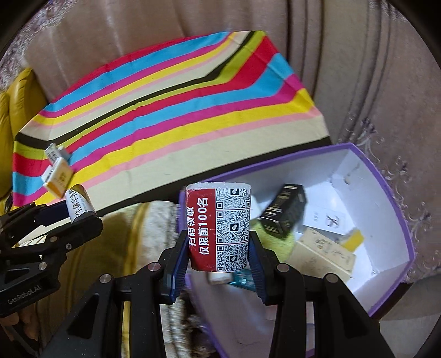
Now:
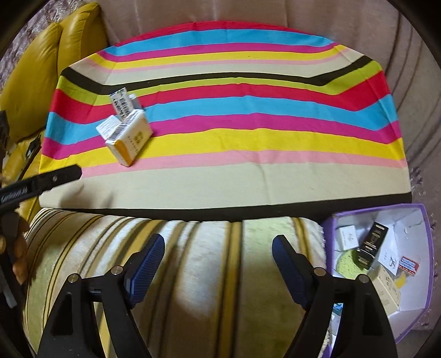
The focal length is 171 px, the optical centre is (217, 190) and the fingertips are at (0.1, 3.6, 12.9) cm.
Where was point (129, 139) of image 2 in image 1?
[55, 179]
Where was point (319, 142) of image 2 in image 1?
[185, 132]
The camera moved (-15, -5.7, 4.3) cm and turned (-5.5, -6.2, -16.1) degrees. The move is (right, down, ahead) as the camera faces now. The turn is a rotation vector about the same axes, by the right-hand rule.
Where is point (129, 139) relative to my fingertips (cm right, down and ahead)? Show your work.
Match in image 1: (55, 179)
Lens distortion: too large to triangulate
Estimated depth ≈ 19.7 cm
Right of the camera ≈ -11.7 cm
Down from the camera ≈ -6.8 cm
Offset = (right, down, depth) - fingertips = (-11.7, -6.8, 19.7) - (0.1, 3.6, 12.9) = (-11.8, -10.4, 6.8) cm
Between the fingers? no
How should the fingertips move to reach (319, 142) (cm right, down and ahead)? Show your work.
Match in image 1: (185, 132)
Lens distortion: too large to triangulate
Estimated depth ≈ 22.5 cm
Right of the camera ≈ 16.0 cm
Down from the camera ≈ -7.5 cm
Offset = (right, down, depth) - fingertips = (16.0, -7.5, 22.5) - (0.1, 3.6, 12.9) = (15.9, -11.1, 9.6) cm
Between the fingers? no
